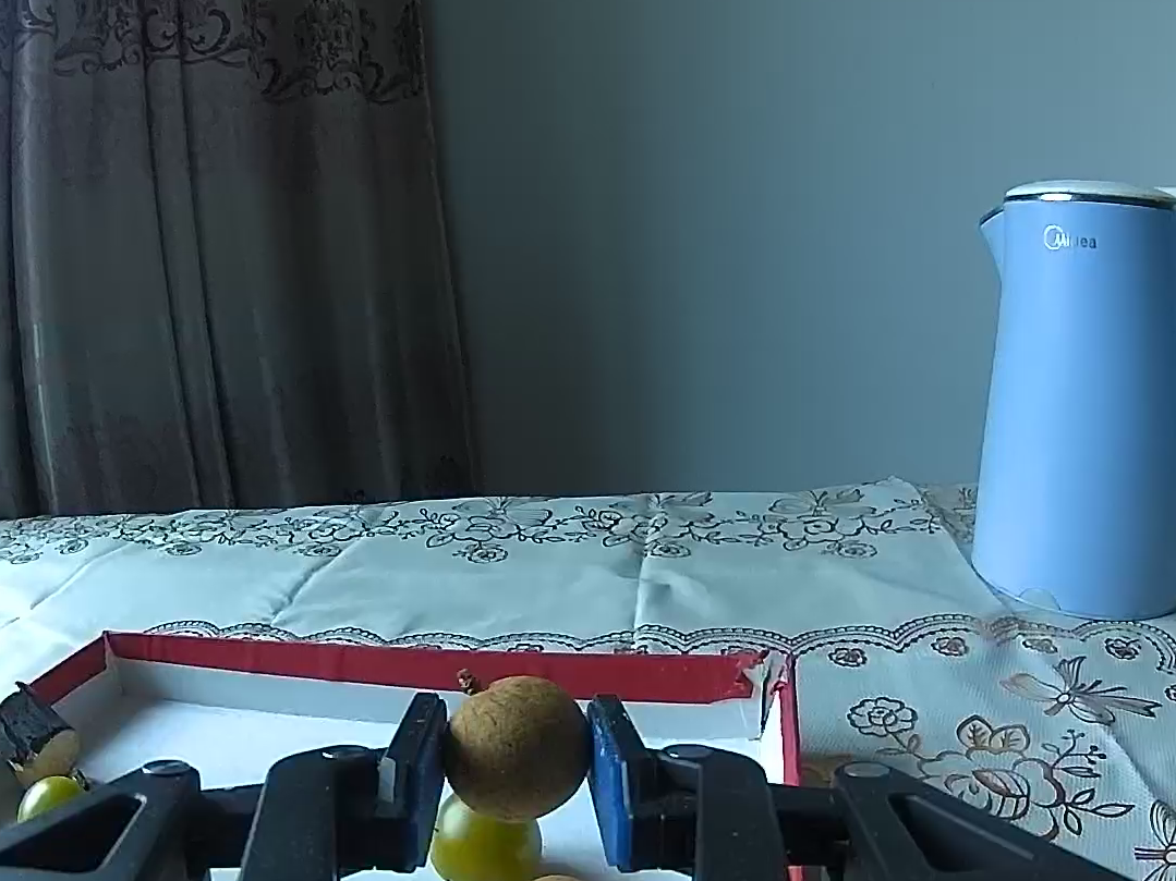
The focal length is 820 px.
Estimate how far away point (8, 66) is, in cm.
67.8
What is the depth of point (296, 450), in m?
1.118
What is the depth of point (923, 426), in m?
1.010
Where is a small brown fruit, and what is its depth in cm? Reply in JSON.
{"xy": [519, 734], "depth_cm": 12.4}
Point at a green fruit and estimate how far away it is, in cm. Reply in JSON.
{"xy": [476, 852], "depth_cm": 22.6}
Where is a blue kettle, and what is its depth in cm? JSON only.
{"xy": [1100, 488], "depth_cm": 34.5}
